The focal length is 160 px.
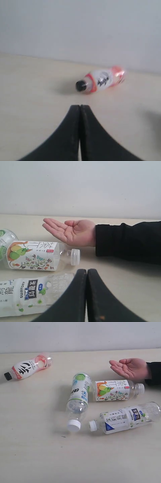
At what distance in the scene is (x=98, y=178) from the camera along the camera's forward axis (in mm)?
604

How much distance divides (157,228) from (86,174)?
1.189 feet

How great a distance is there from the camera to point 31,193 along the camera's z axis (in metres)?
0.668

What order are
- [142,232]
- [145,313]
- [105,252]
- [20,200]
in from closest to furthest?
1. [145,313]
2. [142,232]
3. [105,252]
4. [20,200]

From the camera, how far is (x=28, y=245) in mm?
392

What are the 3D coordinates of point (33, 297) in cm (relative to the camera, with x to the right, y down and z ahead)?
(-7.7, 9.2, 28.4)

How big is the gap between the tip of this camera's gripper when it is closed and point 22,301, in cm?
20.2

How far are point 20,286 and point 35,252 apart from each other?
4.03 inches

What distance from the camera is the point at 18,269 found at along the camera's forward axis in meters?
0.419

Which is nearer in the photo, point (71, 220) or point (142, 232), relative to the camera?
point (142, 232)

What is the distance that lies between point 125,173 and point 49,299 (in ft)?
1.642

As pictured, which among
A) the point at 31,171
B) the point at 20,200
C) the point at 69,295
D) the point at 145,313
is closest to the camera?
the point at 69,295

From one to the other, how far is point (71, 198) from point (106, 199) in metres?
0.139

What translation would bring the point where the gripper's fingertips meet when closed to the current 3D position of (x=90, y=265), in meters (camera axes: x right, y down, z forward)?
(0.023, 0.034, 0.310)

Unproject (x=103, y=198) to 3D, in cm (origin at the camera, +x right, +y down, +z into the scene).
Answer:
(9.1, -17.2, 64.5)

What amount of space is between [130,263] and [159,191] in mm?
342

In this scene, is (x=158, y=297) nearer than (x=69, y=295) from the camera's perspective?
No

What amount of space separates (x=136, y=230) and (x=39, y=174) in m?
0.442

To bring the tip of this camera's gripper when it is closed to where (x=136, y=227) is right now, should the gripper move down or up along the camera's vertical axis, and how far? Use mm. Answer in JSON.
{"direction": "up", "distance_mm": 58}

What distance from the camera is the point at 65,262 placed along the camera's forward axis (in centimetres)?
44.4

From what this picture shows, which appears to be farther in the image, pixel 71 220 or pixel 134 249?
pixel 71 220

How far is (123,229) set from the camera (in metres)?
0.376

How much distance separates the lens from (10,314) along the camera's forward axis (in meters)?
0.291

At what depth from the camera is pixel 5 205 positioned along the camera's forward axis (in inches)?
28.05

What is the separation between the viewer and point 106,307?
0.072 metres

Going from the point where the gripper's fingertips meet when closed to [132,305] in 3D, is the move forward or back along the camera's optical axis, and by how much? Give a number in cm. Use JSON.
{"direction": "forward", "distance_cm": 21.0}

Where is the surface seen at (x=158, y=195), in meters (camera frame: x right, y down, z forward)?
(0.297, -0.174, 0.616)
